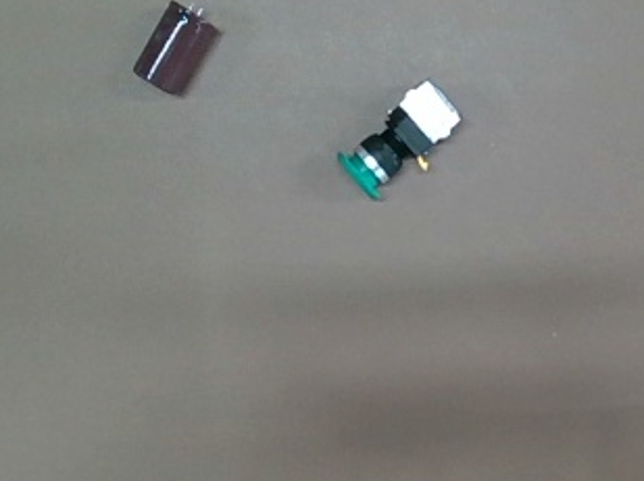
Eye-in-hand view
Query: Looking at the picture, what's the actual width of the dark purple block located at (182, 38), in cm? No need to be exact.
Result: 3 centimetres
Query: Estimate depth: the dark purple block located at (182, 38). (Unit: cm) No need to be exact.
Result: 49 centimetres
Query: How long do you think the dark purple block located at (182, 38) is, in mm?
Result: 53 millimetres
